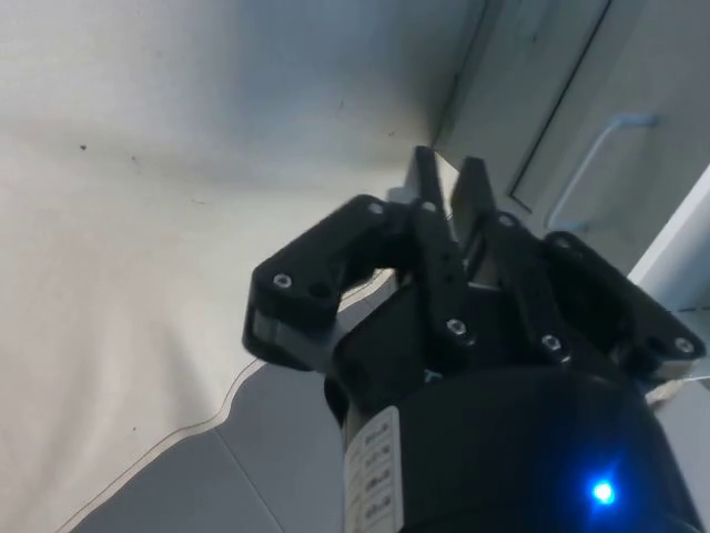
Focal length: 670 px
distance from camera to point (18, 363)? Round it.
about 49 cm
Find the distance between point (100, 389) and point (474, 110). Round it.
about 40 cm
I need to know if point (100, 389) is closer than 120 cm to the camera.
yep
